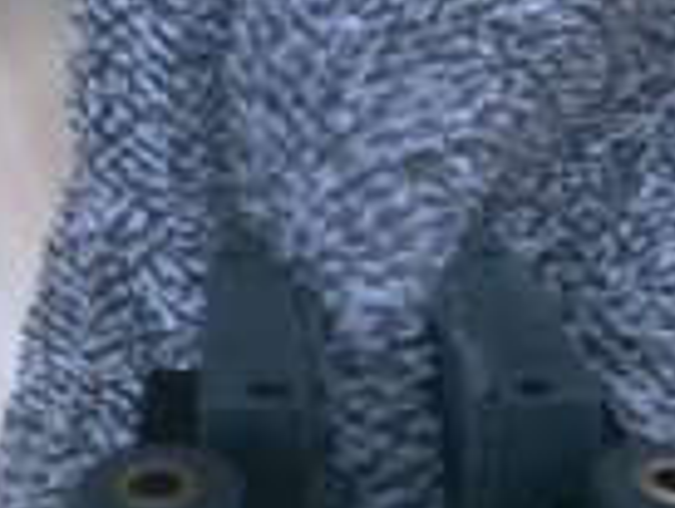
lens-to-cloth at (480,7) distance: 83 millimeters
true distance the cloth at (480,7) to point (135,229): 34 millimeters
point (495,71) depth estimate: 84 millimeters
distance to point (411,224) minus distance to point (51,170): -82 millimeters
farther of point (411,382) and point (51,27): point (51,27)
